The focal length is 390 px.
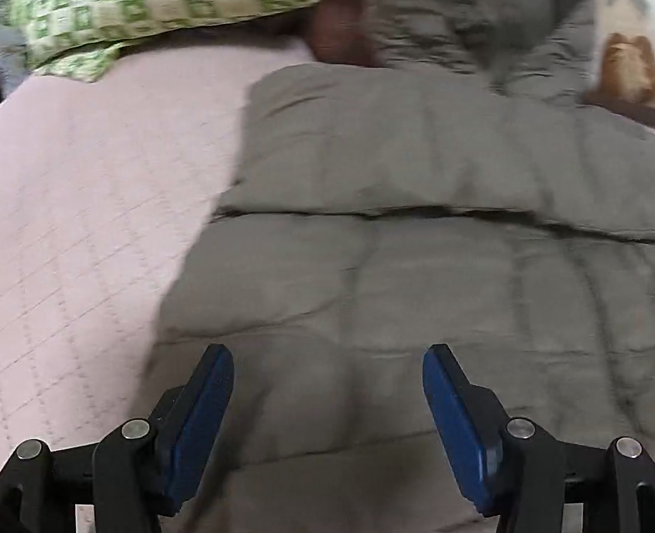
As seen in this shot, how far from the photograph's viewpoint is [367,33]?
1.189ft

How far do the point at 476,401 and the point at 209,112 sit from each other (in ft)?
1.248

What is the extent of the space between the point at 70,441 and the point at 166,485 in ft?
0.528

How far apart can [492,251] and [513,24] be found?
13.11 inches

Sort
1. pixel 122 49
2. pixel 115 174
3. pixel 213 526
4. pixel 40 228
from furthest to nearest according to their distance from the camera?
pixel 122 49 > pixel 115 174 > pixel 40 228 > pixel 213 526

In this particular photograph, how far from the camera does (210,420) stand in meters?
0.090

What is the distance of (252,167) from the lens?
0.787ft

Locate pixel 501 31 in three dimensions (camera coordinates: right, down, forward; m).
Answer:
(0.206, -0.275, 0.365)

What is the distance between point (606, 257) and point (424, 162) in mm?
148

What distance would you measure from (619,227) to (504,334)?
0.486 feet

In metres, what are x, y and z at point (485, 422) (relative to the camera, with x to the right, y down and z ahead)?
(0.034, 0.034, 0.075)

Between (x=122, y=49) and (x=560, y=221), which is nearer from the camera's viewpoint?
(x=560, y=221)

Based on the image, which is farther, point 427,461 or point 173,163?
point 173,163

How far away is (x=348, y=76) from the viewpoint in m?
0.293

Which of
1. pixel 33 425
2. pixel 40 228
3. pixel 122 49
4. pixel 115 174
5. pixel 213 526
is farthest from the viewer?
pixel 122 49

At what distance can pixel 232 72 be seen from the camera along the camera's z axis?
424mm

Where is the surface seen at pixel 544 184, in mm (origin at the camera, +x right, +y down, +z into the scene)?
(145, -53, 226)

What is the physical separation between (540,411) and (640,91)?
0.522 m

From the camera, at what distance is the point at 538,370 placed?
169 mm

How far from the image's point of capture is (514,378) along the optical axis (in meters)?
0.166

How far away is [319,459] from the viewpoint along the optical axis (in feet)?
0.476

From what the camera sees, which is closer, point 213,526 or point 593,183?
point 213,526

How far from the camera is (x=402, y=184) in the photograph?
0.740ft
